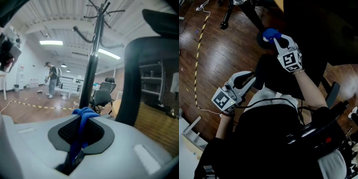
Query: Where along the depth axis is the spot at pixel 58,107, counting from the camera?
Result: 1.45 meters.
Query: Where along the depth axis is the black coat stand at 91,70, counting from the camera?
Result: 0.24 meters.
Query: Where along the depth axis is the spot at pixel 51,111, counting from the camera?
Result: 1.13 meters.
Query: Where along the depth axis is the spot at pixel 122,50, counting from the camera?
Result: 2.22 meters.
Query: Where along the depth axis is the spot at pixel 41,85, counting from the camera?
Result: 3.35 meters.
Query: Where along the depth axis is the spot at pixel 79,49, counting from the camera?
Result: 3.02 meters.
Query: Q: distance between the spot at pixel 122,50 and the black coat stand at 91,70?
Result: 3.36 meters.
